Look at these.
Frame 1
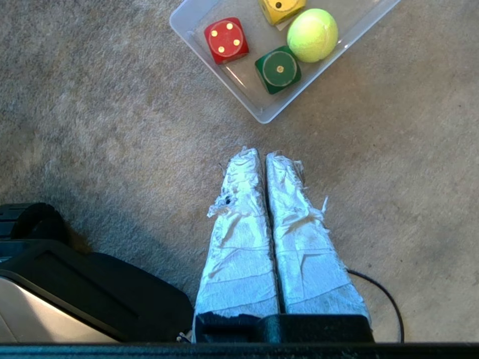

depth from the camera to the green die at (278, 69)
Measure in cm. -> around 42.1 centimetres
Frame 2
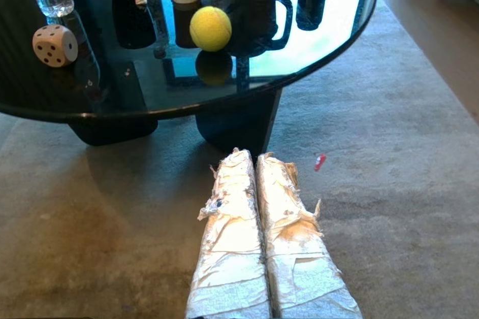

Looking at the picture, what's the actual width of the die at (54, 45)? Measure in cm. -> around 6.9 centimetres
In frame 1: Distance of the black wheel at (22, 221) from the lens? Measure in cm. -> around 43.8 centimetres
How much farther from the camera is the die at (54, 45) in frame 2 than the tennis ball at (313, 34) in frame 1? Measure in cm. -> 10.8 centimetres
